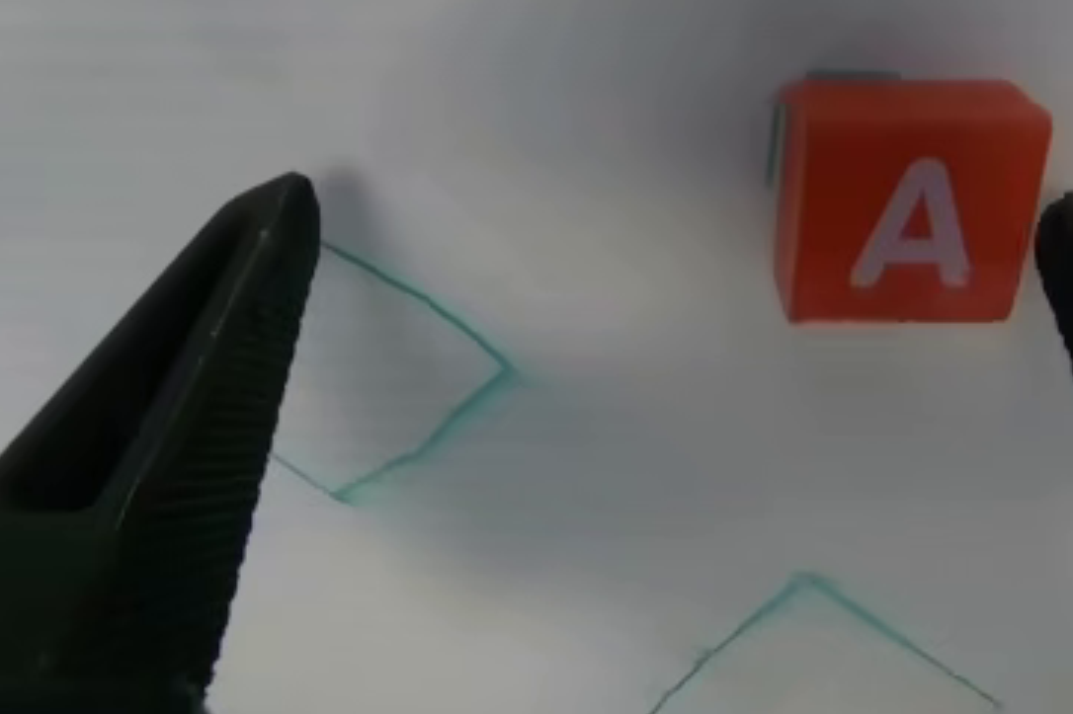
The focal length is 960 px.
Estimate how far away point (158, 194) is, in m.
0.136
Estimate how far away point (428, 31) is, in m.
0.125
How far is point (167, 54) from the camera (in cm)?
12.7
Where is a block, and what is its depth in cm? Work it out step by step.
Pixel: (911, 199)
Endpoints: (912, 81), (912, 321)
Apparent size = 321 - 81 = 240 px
Physical size: about 3.1 cm
Distance = focal length * physical size / apparent size = 960 * 3.1 / 240 = 12.4 cm
